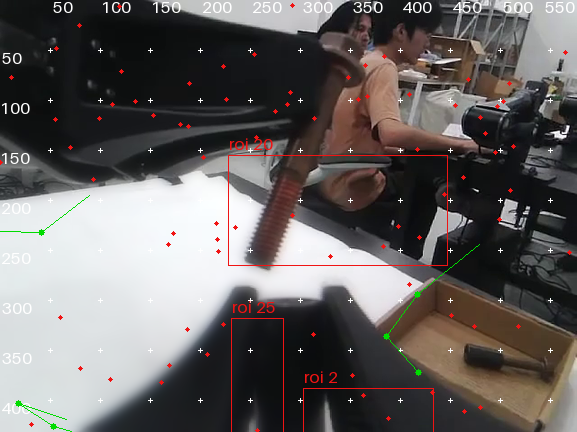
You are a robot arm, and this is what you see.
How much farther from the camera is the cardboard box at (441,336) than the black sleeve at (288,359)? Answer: 388 mm
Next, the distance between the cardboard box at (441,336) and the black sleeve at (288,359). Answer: 438 mm
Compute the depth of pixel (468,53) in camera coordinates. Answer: 5129 mm
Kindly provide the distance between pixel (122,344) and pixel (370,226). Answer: 1376 mm
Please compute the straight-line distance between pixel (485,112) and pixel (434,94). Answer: 4164 mm
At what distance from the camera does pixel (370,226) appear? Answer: 1710 mm
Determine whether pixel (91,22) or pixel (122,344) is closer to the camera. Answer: pixel (91,22)
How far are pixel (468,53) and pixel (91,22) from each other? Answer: 5664 mm
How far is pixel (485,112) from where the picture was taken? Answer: 1040 mm
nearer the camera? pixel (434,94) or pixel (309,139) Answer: pixel (309,139)
